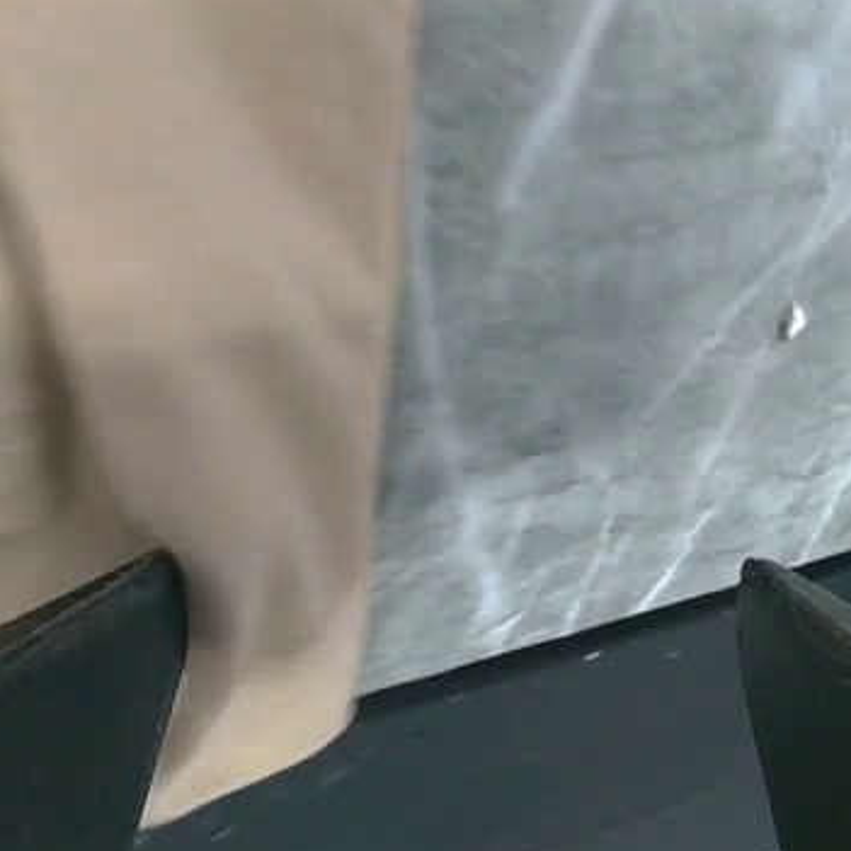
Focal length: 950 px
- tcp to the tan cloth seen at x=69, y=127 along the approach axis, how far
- Approx. 4 cm
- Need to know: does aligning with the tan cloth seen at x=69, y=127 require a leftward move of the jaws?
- Yep
